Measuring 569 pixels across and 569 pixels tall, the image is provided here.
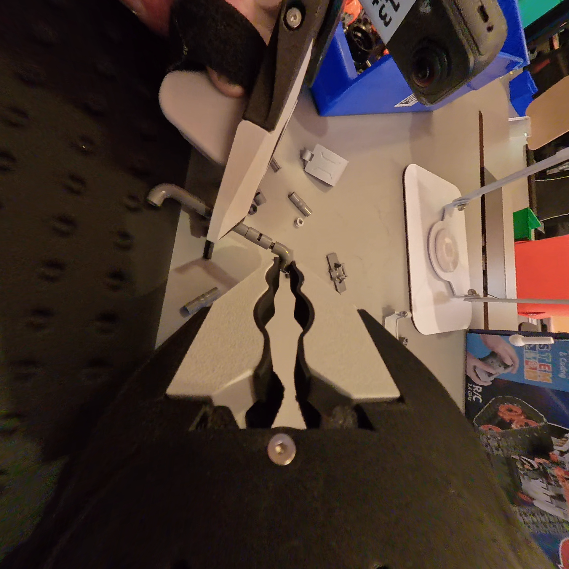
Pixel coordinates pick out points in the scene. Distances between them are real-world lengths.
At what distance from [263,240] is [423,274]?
25.5cm

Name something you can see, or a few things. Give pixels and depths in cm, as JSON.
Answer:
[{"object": "white tray", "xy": [437, 246], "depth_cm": 32.3}, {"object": "blue bin", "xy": [354, 89], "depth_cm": 19.5}, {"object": "flat grey panel", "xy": [324, 164], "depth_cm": 21.7}, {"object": "printed kit box", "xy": [517, 400], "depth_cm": 30.5}]

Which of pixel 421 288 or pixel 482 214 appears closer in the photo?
pixel 421 288

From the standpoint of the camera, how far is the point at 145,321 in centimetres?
13.2

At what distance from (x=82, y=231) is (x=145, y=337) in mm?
61

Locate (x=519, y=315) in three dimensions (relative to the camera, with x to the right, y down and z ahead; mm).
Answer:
(1268, 166, 1289)

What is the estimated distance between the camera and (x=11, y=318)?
0.10m

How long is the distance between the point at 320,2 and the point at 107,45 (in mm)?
117

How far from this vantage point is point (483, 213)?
46.0 centimetres

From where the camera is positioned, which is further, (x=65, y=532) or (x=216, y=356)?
(x=216, y=356)

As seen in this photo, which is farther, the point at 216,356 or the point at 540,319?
the point at 540,319

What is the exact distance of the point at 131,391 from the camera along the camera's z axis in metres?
0.06

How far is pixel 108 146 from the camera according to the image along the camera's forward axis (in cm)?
12.4

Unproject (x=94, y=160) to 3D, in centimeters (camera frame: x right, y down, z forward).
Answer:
(-9.6, -6.3, 12.0)

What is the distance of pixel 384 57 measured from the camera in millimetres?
166

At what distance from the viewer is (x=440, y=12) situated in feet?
0.37

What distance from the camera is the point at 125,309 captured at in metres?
0.12

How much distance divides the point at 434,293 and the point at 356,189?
18.1cm
